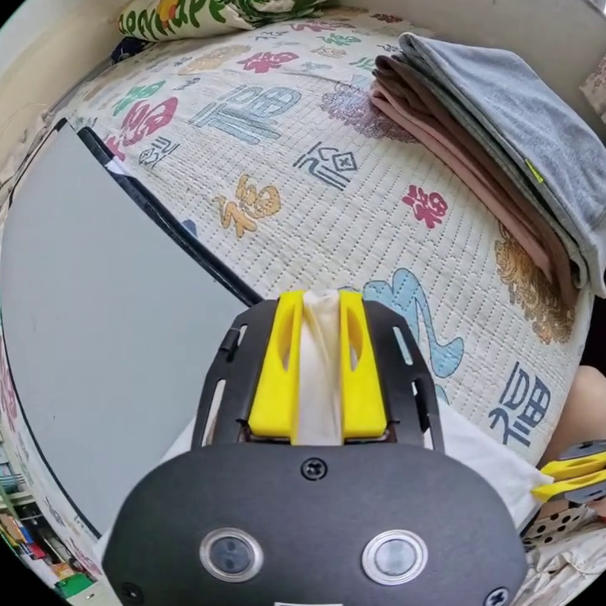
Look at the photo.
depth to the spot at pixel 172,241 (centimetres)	26.5
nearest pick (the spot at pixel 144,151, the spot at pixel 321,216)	spot at pixel 321,216
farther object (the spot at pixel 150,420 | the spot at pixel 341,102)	spot at pixel 341,102
